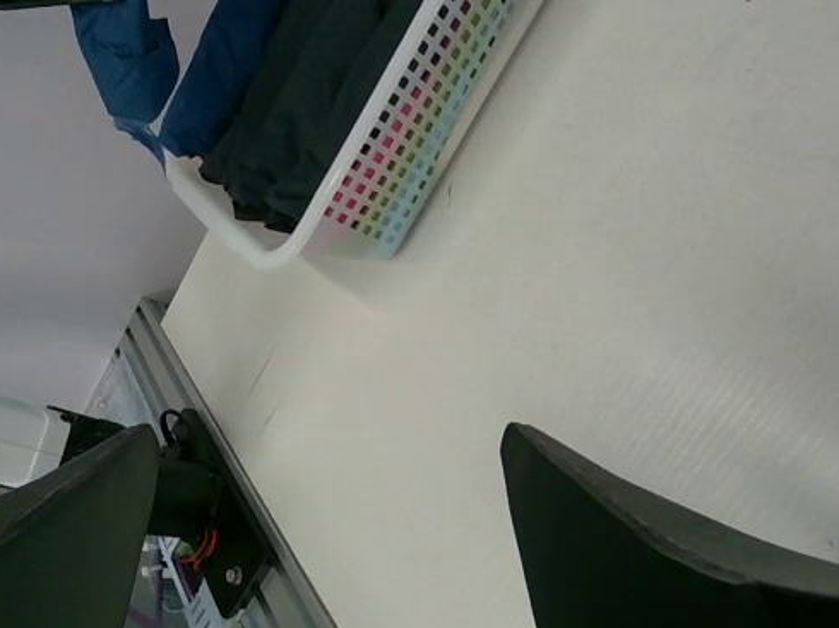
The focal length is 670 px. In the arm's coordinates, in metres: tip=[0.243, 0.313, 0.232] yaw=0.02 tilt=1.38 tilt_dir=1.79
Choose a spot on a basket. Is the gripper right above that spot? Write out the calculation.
Basket: pixel (418, 136)
Going straight down, the gripper lands at: (700, 543)
Gap right in the picture ≈ -0.089 m
Gap up in the picture ≈ 0.247 m
Picture right, in the arm's axes = (cos(yaw), sin(yaw)) = (cos(0.02), sin(0.02)) = (1.000, 0.020)
Picture up, in the arm's axes = (-sin(yaw), cos(yaw)) = (-0.020, 1.000)
Move = gap right × picture right + gap up × picture up = -0.089 × (1.000, 0.020) + 0.247 × (-0.020, 1.000) = (-0.094, 0.245) m
New position = tip + move = (0.243, 0.313) + (-0.094, 0.245) = (0.149, 0.558) m
Distance to move = √((-0.094)² + 0.245²) = 0.262 m
Lined up (within 0.02 m)? 0.262 ≥ 0.02, so no
